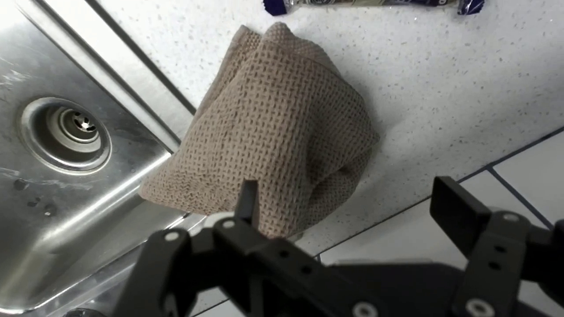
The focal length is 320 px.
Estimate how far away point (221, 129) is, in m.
0.224
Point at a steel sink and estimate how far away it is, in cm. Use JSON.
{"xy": [26, 70], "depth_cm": 38.4}
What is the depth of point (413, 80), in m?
0.274
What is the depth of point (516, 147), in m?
0.313
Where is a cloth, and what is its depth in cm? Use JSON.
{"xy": [282, 123], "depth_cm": 21.0}
